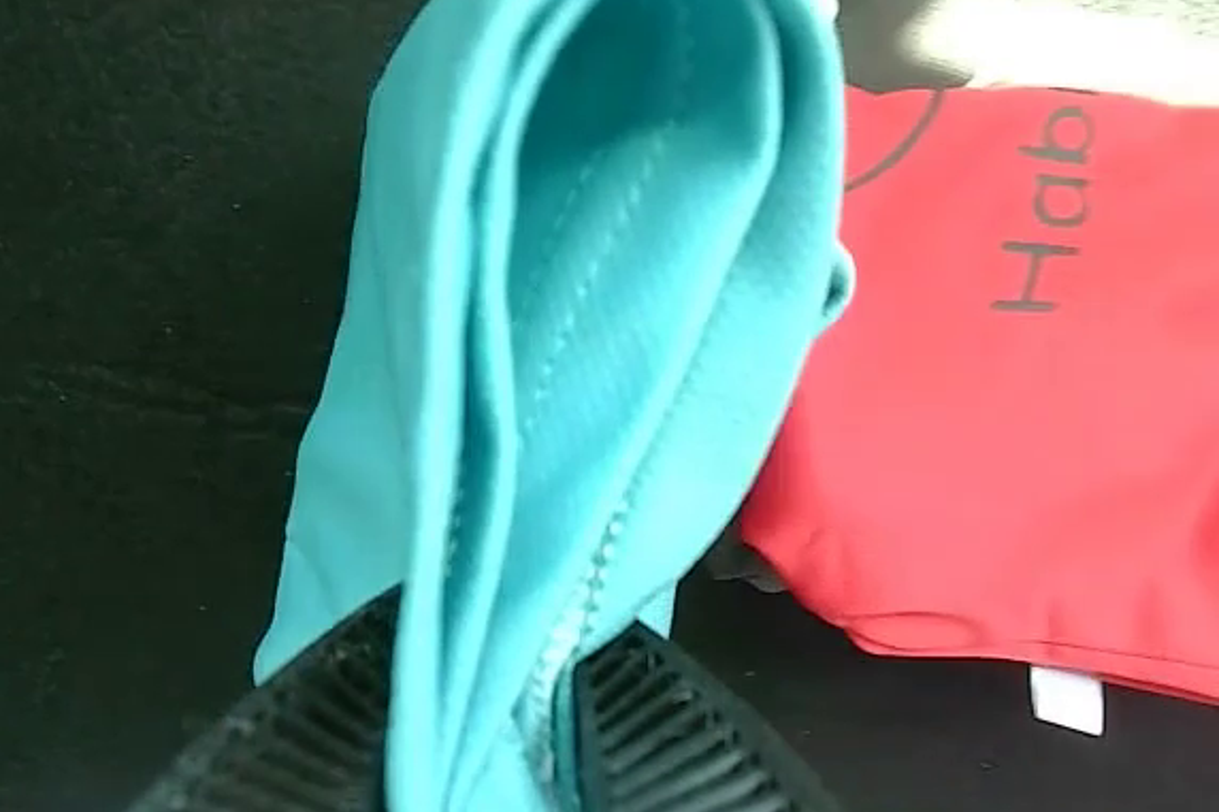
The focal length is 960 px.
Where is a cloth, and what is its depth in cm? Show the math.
Pixel: (989, 484)
Edges: (979, 90), (979, 655)
Apparent size = 655 - 90 = 565 px
True size ≈ 12.8 cm
Depth = focal length · true size / apparent size = 960 · 12.8 / 565 = 21.7 cm
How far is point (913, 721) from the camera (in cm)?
28.0
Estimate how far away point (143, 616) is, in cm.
25.8
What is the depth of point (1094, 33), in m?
0.230
